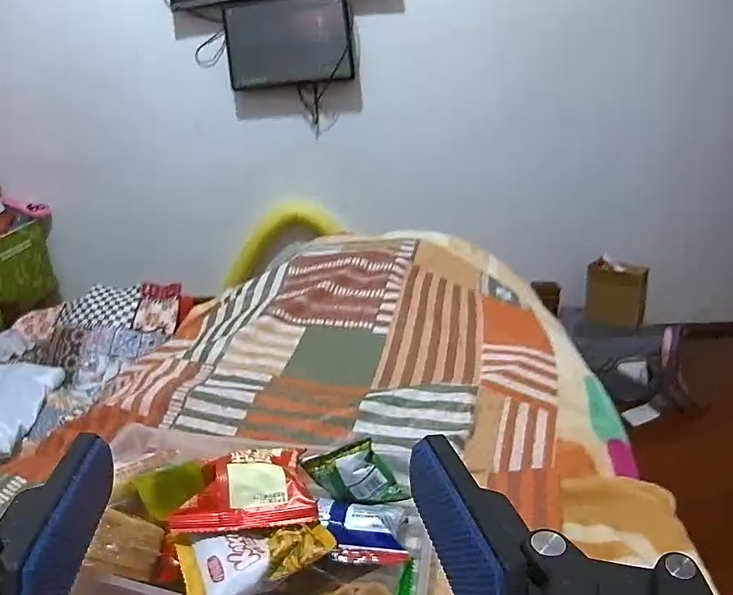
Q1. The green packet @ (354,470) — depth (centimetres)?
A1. 32.4 centimetres

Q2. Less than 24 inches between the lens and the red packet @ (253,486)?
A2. Yes

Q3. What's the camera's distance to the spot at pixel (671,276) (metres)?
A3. 1.738 metres

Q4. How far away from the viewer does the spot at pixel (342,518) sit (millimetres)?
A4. 286 millimetres

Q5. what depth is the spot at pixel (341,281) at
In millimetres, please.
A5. 745 millimetres

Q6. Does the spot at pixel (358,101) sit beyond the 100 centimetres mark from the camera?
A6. Yes

